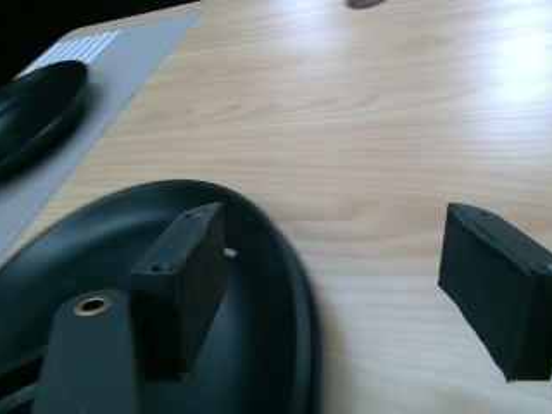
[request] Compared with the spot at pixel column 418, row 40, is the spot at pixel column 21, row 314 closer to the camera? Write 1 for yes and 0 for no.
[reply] 1
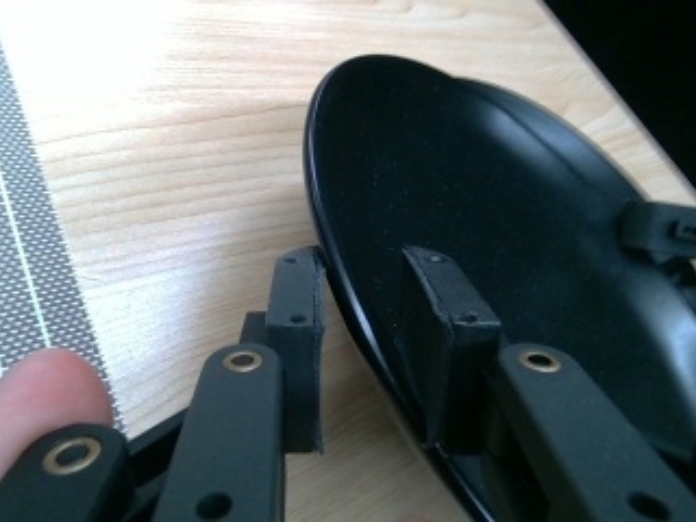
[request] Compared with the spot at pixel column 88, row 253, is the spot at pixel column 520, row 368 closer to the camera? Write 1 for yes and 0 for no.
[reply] 1
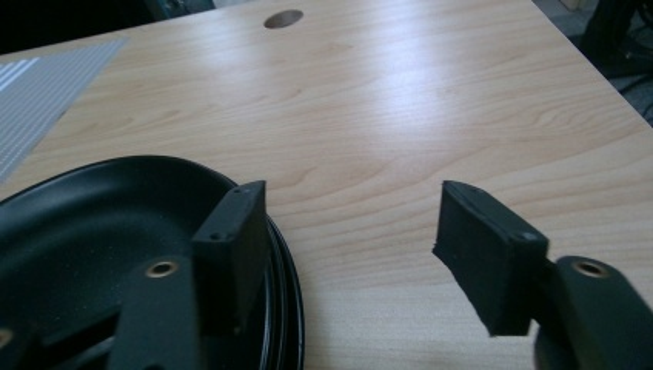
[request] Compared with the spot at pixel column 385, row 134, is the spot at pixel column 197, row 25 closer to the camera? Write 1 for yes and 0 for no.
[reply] 0
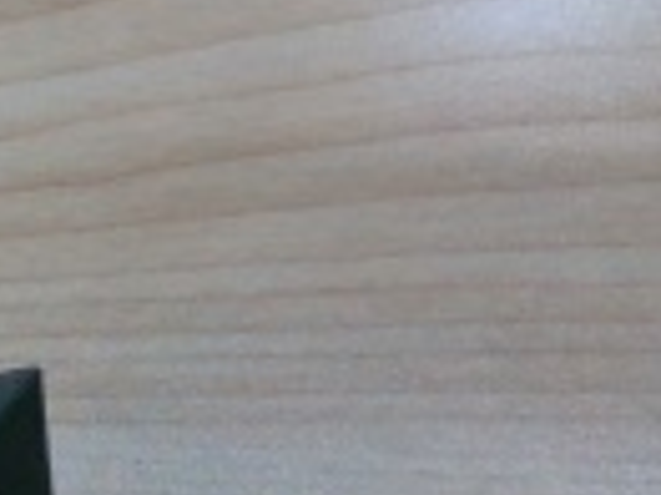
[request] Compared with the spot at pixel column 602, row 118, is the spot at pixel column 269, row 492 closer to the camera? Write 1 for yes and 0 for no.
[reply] 1
